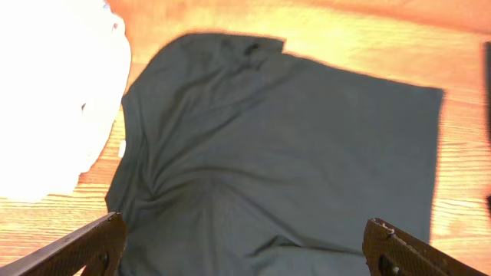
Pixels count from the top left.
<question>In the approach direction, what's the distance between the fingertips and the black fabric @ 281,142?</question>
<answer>approximately 0.338 m</answer>
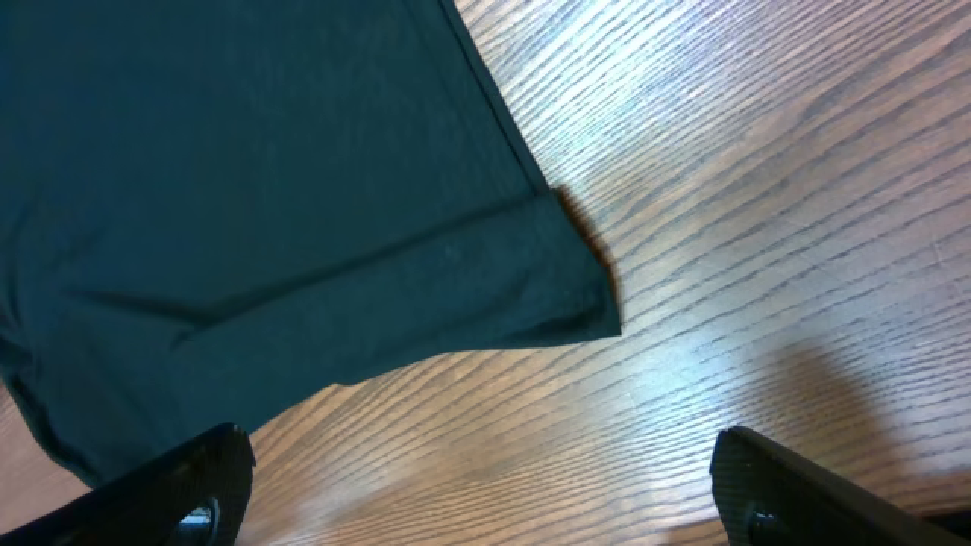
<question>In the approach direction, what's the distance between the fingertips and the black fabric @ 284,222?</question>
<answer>approximately 0.230 m</answer>
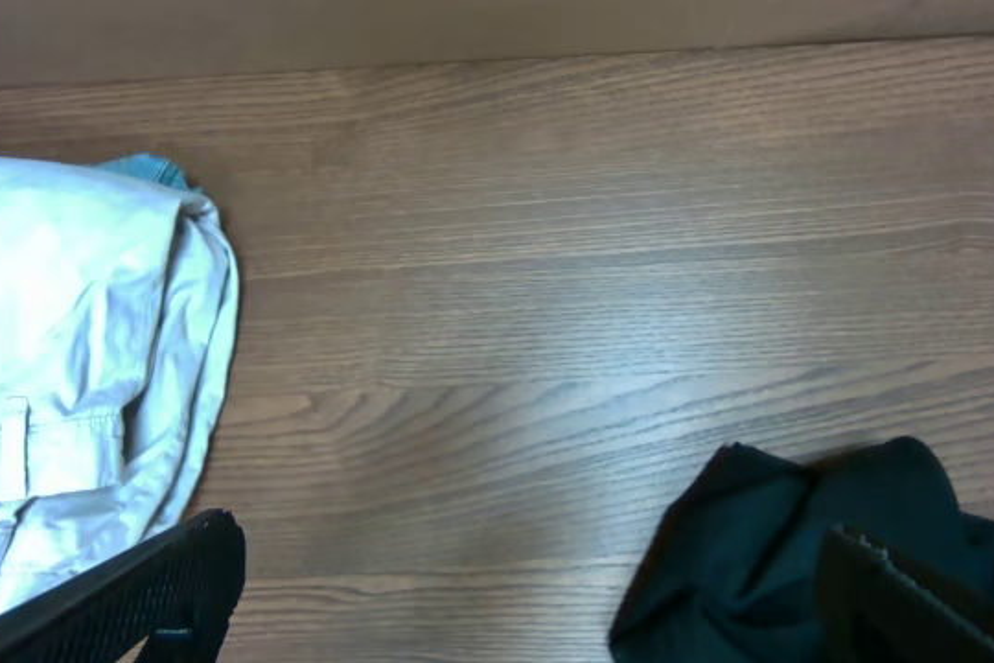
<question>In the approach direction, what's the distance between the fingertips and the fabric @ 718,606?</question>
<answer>approximately 0.181 m</answer>
